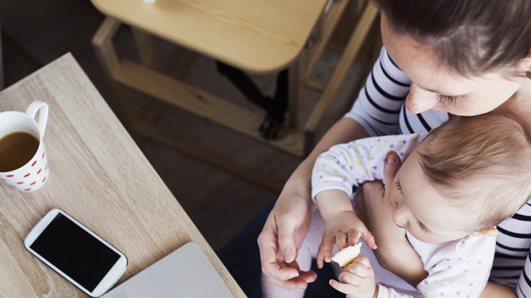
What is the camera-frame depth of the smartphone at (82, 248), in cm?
78.6
